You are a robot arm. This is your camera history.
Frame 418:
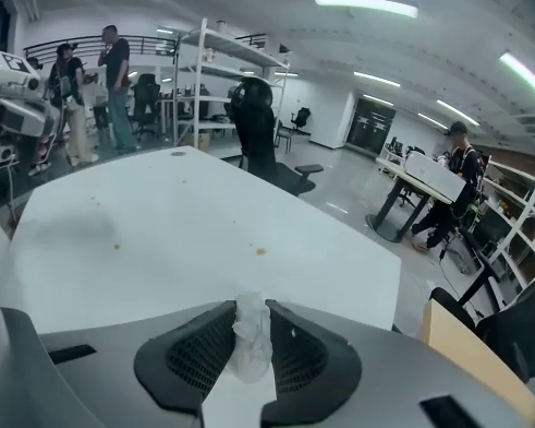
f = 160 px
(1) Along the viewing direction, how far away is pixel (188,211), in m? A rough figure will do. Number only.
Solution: 0.3
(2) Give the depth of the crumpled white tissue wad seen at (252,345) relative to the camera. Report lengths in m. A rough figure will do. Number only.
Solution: 0.1
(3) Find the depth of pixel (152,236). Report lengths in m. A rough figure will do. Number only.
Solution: 0.2
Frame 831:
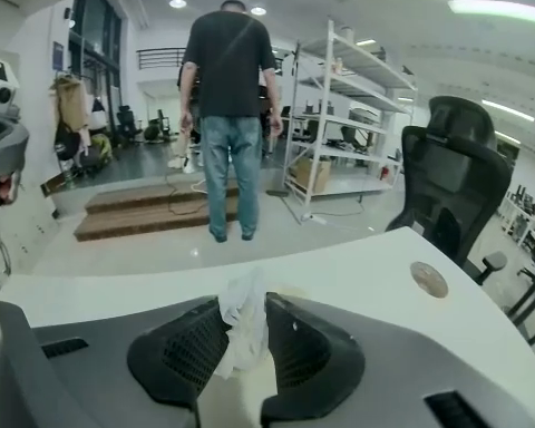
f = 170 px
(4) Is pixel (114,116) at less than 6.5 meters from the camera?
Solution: yes
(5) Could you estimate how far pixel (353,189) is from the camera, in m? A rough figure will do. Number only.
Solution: 2.3
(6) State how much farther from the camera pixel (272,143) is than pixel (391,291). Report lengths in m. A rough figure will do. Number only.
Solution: 3.1
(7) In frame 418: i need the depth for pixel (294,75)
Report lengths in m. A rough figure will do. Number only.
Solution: 5.2
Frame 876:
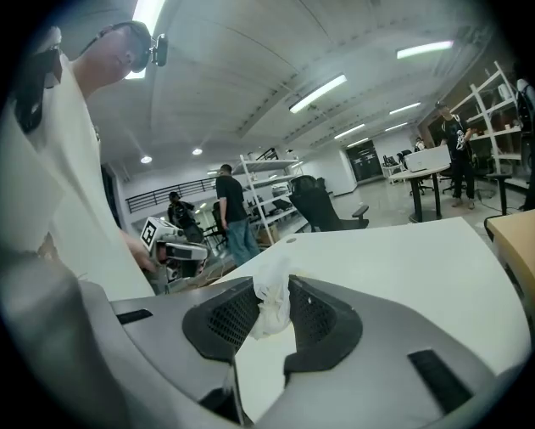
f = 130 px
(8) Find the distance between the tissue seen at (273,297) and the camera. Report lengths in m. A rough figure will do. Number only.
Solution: 0.1
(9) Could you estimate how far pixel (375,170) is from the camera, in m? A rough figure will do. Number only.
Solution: 4.6
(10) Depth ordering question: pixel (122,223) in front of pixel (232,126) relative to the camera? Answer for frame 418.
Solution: yes
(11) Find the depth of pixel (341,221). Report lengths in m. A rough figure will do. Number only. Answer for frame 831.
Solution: 1.8
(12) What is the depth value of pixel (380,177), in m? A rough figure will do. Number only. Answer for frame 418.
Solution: 4.2
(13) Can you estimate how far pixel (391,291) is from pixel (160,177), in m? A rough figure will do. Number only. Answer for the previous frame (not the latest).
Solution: 2.3
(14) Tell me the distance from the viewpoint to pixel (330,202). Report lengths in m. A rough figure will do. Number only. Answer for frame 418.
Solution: 2.3
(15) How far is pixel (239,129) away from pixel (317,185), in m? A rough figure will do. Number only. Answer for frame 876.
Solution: 2.7
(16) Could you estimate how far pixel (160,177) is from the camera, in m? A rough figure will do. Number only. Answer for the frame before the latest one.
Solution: 1.8
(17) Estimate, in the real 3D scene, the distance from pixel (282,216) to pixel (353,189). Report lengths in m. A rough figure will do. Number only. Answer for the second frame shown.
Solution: 1.3
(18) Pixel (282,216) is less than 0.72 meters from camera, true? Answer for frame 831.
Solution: no
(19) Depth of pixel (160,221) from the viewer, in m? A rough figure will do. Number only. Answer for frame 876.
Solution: 0.3
